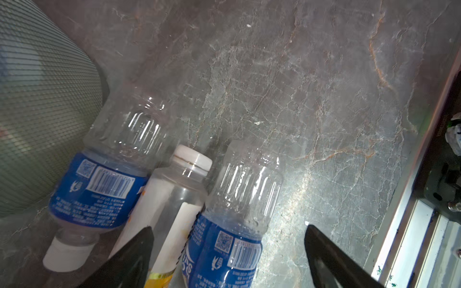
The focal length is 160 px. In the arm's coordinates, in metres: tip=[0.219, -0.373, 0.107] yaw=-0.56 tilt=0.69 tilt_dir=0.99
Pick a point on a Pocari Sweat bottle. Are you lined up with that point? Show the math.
Pocari Sweat bottle: at (223, 249)
Where the gripper would land if it went straight down: (226, 221)
Error right in the picture: about -0.002 m
Error up in the picture: about -0.017 m
Picture right, in the arm's axes = (cos(yaw), sin(yaw)) = (cos(-0.56), sin(-0.56)) = (0.847, -0.531)
Picture up, in the arm's axes = (-sin(yaw), cos(yaw)) = (0.531, 0.847)
Move = error right * picture right + error up * picture up = -0.002 * (0.847, -0.531) + (-0.017) * (0.531, 0.847) = (-0.011, -0.013) m
New position = tip + move = (0.219, -0.373) + (-0.011, -0.013) = (0.208, -0.386) m
Length of the move = sqrt((-0.011)^2 + (-0.013)^2) = 0.017 m
Lined up (within 0.02 m)? 0.017 < 0.02, so yes
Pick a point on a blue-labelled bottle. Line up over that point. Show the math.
Blue-labelled bottle: at (95, 197)
Where the gripper would land if it went straight down: (226, 221)
Error right in the picture: about -0.106 m
Error up in the picture: about 0.019 m
Picture right, in the arm's axes = (cos(yaw), sin(yaw)) = (cos(-0.56), sin(-0.56)) = (0.847, -0.531)
Picture up, in the arm's axes = (-sin(yaw), cos(yaw)) = (0.531, 0.847)
Move = error right * picture right + error up * picture up = -0.106 * (0.847, -0.531) + 0.019 * (0.531, 0.847) = (-0.080, 0.072) m
New position = tip + move = (0.219, -0.373) + (-0.080, 0.072) = (0.139, -0.301) m
Length of the move = sqrt((-0.080)^2 + 0.072^2) = 0.108 m
Lined up before the move (within 0.02 m)? 0.108 >= 0.02, so no
